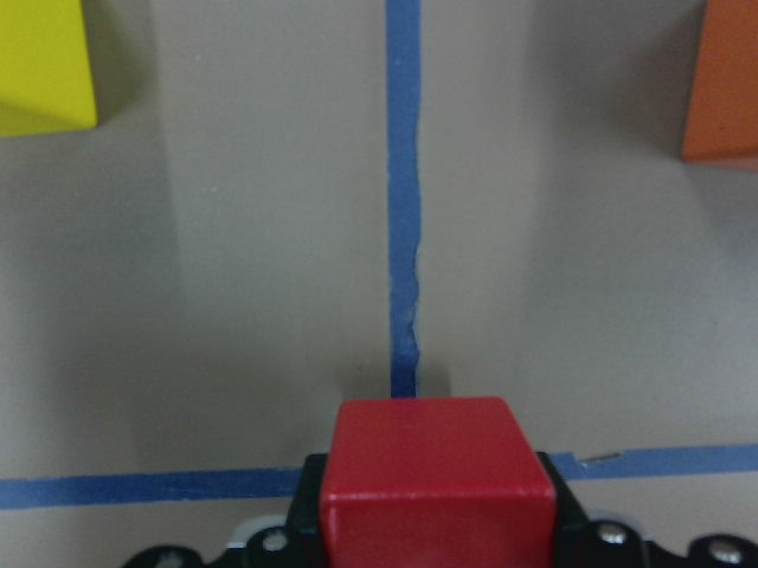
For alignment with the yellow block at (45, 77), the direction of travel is left.
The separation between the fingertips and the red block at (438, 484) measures 4.3 centimetres.
